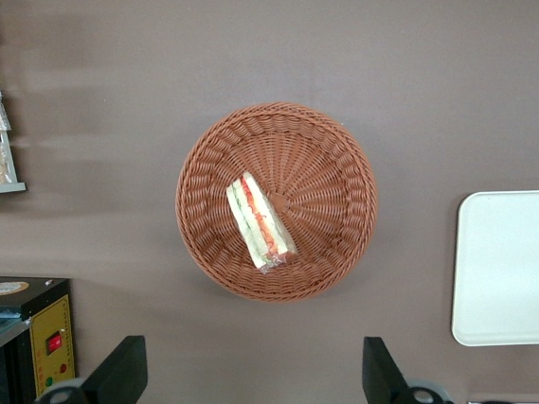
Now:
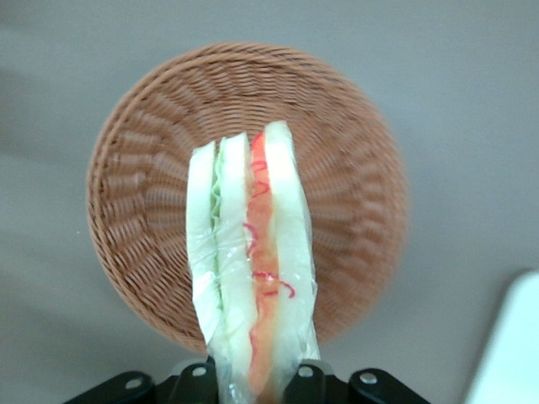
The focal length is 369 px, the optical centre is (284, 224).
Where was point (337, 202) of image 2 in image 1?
[331, 185]
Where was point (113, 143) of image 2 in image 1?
[187, 186]
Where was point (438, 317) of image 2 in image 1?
[417, 241]
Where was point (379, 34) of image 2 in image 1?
[327, 74]
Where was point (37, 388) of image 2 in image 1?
[167, 363]
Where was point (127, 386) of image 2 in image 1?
on the gripper
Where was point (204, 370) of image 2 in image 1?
on the gripper
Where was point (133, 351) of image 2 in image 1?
[224, 320]
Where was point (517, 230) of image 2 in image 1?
[451, 170]
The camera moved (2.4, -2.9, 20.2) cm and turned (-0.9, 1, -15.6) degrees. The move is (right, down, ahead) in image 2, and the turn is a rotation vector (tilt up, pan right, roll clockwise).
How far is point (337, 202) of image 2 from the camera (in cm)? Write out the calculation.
Match in image 1: (331, 185)
Lens distortion: small
Corrected for the turn = (331, 185) rotated by (0.9, -1, 15.6) degrees = (334, 193)
Shift in y = 193 − 202 = -9 px, too small to triangulate
Depth by eye ≈ 36.9 cm
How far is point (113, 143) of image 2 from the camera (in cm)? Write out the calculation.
Match in image 1: (187, 186)
Lens distortion: small
Corrected for the turn = (187, 186) rotated by (0.9, -1, 15.6) degrees = (195, 154)
Shift in x = 195 − 113 = 82 px
Pixels from centre = 195 − 284 = -89 px
Depth = (focal length × move right − pixels from centre × move ahead) ÷ shift = (369 × 2.4 − (-89) × 20.2) ÷ 82 = (885.6 − (-1797.8)) ÷ 82 = 2683.4 ÷ 82 = 32.7 cm
